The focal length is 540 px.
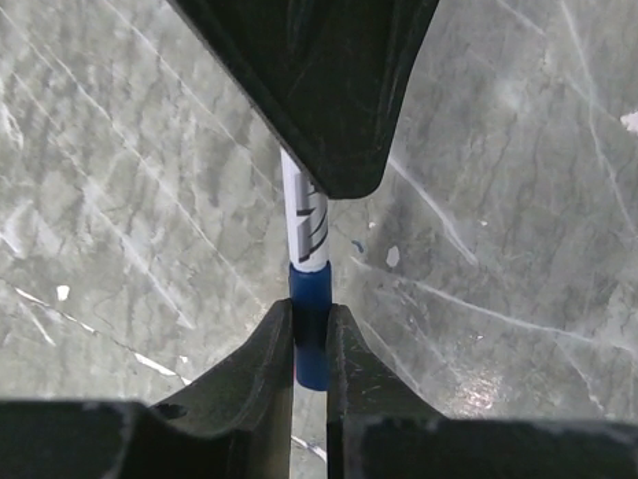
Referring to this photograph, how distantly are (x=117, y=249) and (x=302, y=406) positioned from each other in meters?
0.176

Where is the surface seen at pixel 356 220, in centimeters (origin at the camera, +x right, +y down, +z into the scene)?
(1.5, -0.8, 21.7)

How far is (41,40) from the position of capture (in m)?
0.239

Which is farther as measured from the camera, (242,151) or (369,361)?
(242,151)

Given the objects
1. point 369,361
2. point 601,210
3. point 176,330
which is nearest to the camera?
point 369,361

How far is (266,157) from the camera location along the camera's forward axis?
0.731 feet

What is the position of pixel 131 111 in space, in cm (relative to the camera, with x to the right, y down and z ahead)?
(-8.0, -5.4, 23.2)

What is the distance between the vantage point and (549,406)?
0.669 feet

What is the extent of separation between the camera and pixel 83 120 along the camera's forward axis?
23.5cm

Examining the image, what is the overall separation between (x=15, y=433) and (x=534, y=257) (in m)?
0.201

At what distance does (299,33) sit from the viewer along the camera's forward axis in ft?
0.313

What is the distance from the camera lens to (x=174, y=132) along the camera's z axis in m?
0.229

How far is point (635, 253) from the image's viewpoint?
0.201m

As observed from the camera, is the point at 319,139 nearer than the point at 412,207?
Yes

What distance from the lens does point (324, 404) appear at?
79 mm

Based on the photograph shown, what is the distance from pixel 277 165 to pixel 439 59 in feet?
0.254

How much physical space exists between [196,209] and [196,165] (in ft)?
0.060

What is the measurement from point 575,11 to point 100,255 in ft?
0.714

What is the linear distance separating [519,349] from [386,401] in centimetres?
14.4

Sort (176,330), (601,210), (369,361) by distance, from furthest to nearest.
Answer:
(176,330), (601,210), (369,361)

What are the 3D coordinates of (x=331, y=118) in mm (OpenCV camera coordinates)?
(3, -24, 107)

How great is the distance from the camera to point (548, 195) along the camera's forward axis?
8.12 inches

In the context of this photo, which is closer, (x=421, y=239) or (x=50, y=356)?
(x=421, y=239)
